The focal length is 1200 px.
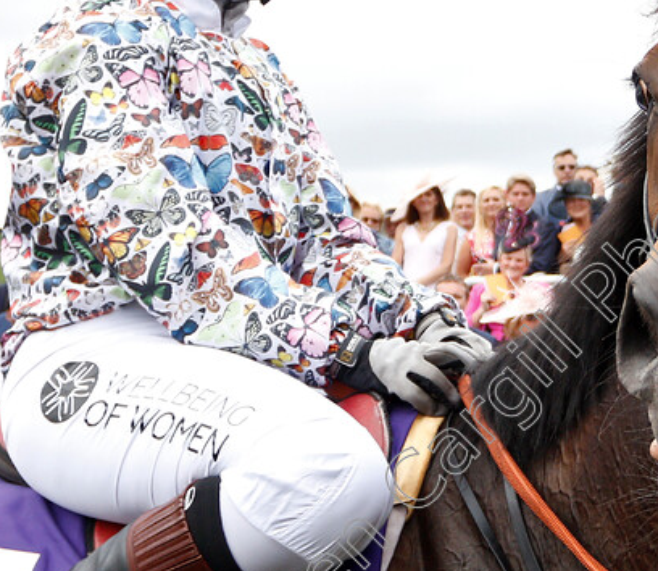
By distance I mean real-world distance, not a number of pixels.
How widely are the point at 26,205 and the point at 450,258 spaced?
673 cm

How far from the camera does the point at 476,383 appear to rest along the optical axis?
7.74ft

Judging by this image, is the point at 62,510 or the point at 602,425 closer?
the point at 602,425

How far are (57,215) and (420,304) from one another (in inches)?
32.0

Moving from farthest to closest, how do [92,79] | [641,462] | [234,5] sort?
[234,5] > [92,79] > [641,462]

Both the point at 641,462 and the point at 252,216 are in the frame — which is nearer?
the point at 641,462

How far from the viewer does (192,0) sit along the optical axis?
274 cm

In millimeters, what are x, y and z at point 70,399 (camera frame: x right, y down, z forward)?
(-510, 226, 2405)

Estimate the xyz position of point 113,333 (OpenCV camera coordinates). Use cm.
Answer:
(-44, 10, 251)

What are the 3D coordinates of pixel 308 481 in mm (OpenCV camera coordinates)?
(-34, 340, 2079)

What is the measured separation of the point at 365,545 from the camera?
2.20 m

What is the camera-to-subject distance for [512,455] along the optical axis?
2243mm

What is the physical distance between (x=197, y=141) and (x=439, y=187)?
725cm

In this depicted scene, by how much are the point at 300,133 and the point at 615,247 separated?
1.01 meters

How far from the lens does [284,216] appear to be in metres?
2.74

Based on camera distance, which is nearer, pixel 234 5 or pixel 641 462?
pixel 641 462

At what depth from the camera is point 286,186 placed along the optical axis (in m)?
2.81

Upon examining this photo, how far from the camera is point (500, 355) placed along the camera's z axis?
2.34 meters

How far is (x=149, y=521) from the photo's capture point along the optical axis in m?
2.20

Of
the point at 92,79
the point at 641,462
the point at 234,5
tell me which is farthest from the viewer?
the point at 234,5

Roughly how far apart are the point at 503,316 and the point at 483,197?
19.9 ft

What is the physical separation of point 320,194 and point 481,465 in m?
0.93

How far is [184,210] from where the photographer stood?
7.75 ft
